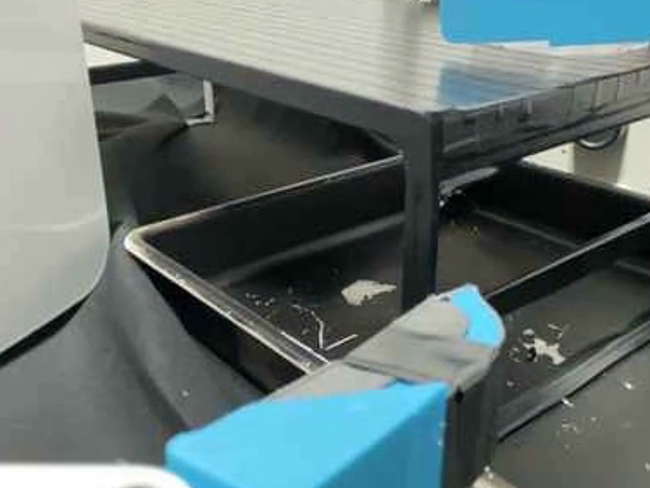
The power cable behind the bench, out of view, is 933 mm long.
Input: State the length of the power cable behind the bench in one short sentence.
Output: The power cable is 933 mm long.
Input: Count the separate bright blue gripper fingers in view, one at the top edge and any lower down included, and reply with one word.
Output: Two
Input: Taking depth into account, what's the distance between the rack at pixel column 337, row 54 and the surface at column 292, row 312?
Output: 153 mm
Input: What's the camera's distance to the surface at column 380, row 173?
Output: 522 mm
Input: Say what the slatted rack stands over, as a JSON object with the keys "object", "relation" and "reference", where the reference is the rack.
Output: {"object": "black tray", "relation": "under", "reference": "slatted rack"}
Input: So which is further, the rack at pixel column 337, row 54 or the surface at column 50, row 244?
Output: The surface at column 50, row 244
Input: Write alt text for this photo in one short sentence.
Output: A robot gripper's view of a dark work area with a slatted rack and pale scraps scattered about.
